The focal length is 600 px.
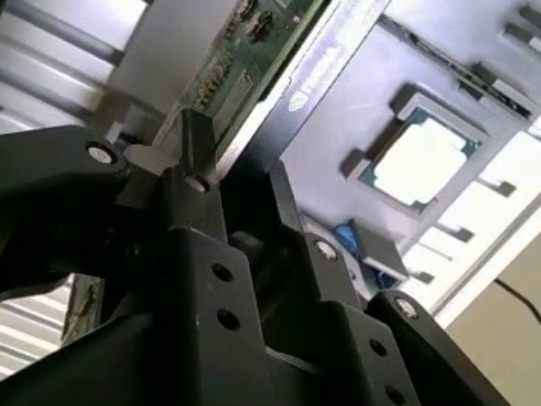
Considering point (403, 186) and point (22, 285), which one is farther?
point (403, 186)

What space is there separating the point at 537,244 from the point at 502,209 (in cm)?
124.1

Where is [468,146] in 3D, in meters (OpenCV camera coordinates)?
(0.110, -0.032, 0.348)

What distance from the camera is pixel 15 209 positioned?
85 millimetres

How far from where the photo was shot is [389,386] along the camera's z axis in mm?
87

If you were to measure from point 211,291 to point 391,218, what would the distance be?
310 mm

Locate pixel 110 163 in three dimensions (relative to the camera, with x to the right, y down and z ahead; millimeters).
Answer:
(-28, -7, 104)

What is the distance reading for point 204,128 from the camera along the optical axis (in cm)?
14.3

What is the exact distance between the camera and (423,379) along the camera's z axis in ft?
0.349

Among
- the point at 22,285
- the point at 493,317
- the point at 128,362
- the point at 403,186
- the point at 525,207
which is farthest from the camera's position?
the point at 493,317

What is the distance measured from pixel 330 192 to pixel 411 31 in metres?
0.103

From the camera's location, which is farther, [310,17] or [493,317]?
[493,317]

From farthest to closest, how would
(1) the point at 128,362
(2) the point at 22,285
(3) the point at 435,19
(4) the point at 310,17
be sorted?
(3) the point at 435,19 → (4) the point at 310,17 → (2) the point at 22,285 → (1) the point at 128,362

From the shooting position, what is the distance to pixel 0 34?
304mm

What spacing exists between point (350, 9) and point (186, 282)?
0.072 m

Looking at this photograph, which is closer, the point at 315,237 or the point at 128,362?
the point at 128,362

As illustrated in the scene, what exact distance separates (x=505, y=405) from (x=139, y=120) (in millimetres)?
255

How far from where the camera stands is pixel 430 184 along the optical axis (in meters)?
0.356

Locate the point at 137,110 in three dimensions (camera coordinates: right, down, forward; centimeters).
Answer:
(-7.3, -5.1, 32.2)

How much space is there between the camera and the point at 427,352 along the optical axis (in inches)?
4.24

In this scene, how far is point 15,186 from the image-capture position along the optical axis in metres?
0.084

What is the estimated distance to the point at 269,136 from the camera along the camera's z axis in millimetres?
138

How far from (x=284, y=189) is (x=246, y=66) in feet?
0.105
